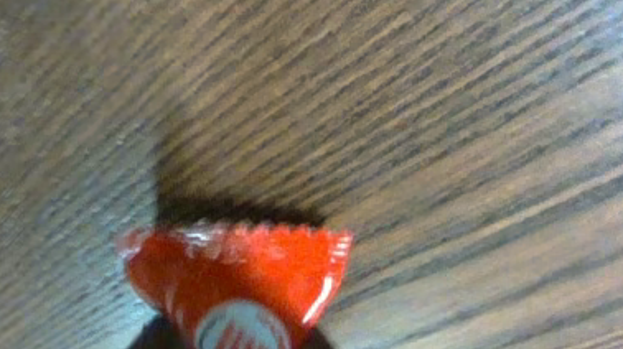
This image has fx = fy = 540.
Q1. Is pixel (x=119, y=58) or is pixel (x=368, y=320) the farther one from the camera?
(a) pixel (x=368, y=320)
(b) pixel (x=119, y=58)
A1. a

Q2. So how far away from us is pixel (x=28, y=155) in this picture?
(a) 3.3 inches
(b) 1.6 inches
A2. a

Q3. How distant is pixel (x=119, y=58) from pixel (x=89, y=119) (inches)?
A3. 0.5 inches

